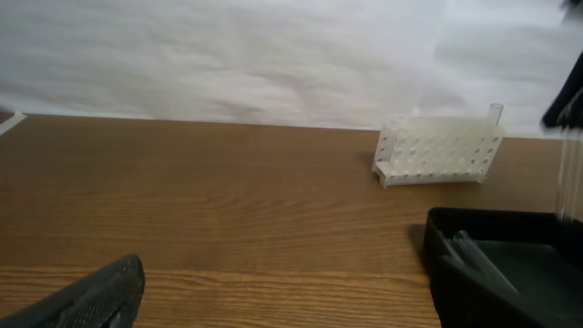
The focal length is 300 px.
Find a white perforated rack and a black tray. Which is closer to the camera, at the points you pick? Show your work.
White perforated rack: pixel (434, 149), depth ≈ 44.0 cm
Black tray: pixel (531, 244), depth ≈ 35.8 cm
Comparison: 35.8 < 44.0
Closer: black tray
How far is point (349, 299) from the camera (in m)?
0.288
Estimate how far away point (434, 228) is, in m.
0.315
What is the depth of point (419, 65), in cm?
57.2
